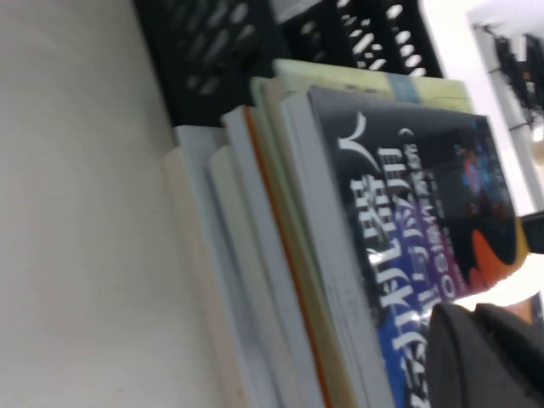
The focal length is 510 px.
**Question:** The spot at <414, 39> is how far from the camera?
**Answer:** 442 mm

**Question:** Need depth of the spot at <51, 130> from the camera.
**Answer:** 293 mm

**Question:** How far is the spot at <51, 130> from the spot at <251, 212>?
**Answer:** 124 mm

**Question:** Length of the straight line joining the spot at <505, 204> and the spot at <273, 311>?
**Answer:** 227 mm

